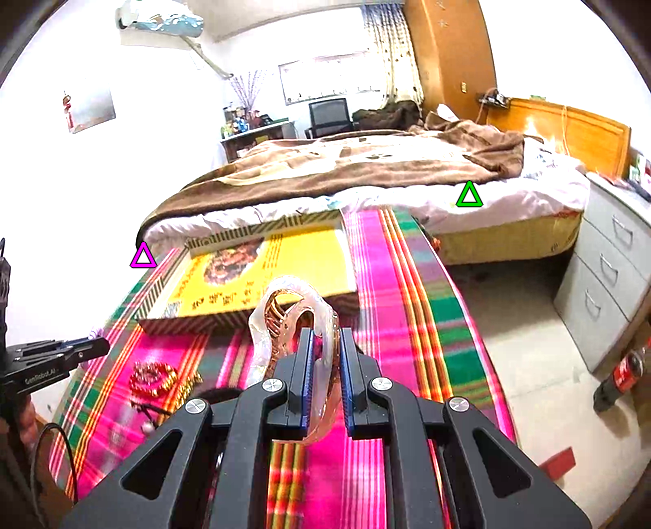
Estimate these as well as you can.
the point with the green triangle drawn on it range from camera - 25.6 in.
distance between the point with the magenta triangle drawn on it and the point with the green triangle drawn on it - 72.4 in.
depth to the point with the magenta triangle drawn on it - 54.5 in.
